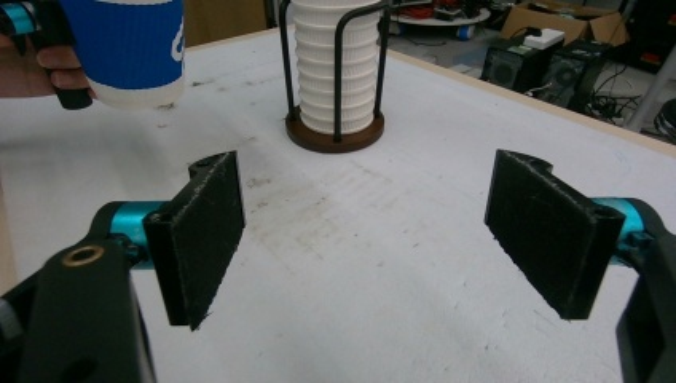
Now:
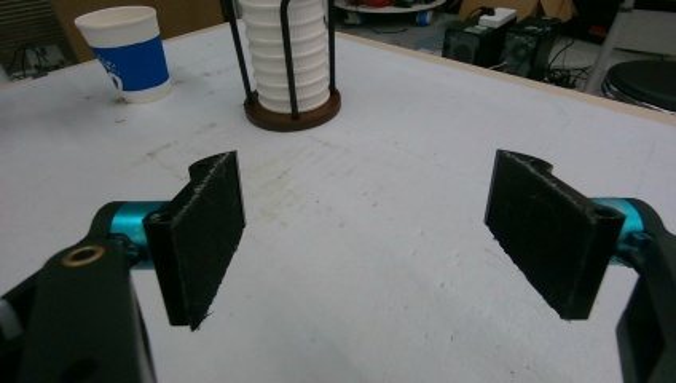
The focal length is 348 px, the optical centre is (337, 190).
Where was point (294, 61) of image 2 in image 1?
[343, 83]
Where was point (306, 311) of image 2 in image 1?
[339, 361]
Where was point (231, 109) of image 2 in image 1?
[272, 123]
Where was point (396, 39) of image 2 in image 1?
[434, 52]
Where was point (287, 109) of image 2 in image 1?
[330, 130]
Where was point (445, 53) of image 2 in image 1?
[485, 71]
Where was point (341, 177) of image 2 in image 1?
[382, 210]
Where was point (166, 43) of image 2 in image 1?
[211, 47]
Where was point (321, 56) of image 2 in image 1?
[370, 79]
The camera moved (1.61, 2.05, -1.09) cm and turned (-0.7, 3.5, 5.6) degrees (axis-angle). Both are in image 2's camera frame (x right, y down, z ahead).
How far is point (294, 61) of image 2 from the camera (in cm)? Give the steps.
Match in image 1: (343, 83)
Lens distortion: small
Without the rotation = (343, 83) rotated by (0.7, -3.5, -5.6) degrees = (311, 79)
Shift in y = 79 - 61 = 18 px
Pixels from centre = 79 - 190 = -111 px
Depth = (focal length · move down - pixels from centre · move ahead) / shift = (348 · 2.05 - (-111) · (-1.09)) / 18 = (713.4 - 120.99) / 18 = 592.41 / 18 = 32.9 cm
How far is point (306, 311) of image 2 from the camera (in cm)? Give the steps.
Match in image 1: (339, 361)
Lens distortion: small
Without the rotation = (339, 361) rotated by (0.7, -3.5, -5.6) degrees = (334, 356)
Shift in y = 356 - 311 = 45 px
Pixels from centre = 356 - 190 = 166 px
Depth = (focal length · move down - pixels from centre · move ahead) / shift = (348 · 2.05 - 166 · (-1.09)) / 45 = (713.4 - (-180.94)) / 45 = 894.34 / 45 = 19.9 cm
